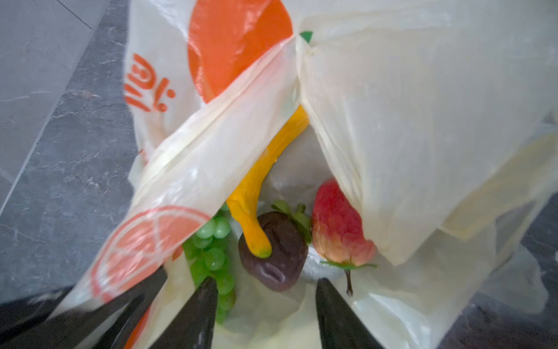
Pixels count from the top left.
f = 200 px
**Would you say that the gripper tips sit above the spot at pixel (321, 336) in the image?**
Yes.

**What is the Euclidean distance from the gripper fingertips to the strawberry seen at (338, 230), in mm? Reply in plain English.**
The strawberry seen at (338, 230) lies roughly 76 millimetres from the fingertips.

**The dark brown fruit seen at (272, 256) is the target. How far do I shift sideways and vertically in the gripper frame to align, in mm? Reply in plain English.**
In the gripper's own frame, pointing the fingers straight at the dark brown fruit seen at (272, 256) calls for a shift of 5 millimetres to the right and 31 millimetres down.

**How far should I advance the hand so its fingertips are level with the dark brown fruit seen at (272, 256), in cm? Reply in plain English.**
To be level with the dark brown fruit seen at (272, 256), the gripper must still advance 4.4 centimetres.

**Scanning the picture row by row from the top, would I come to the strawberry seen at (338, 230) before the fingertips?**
Yes.

